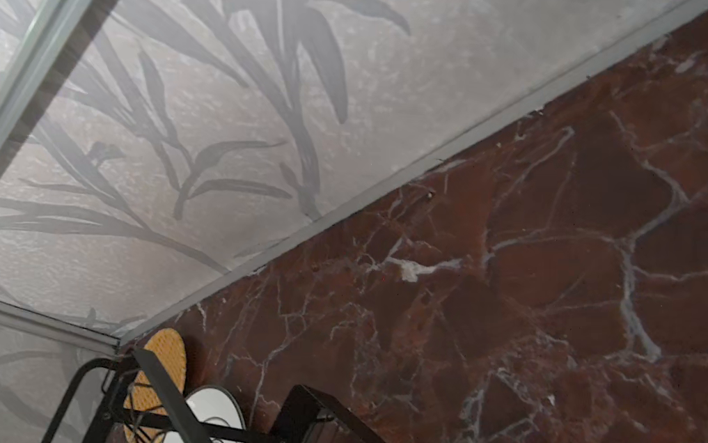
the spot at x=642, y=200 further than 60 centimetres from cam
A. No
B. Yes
A
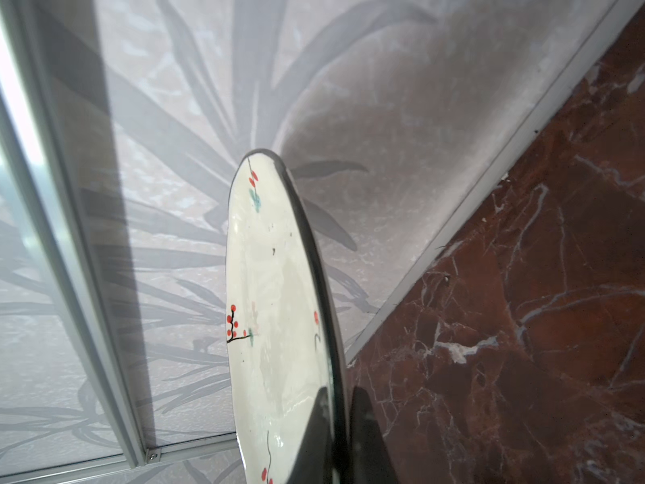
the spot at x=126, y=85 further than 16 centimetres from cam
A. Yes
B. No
A
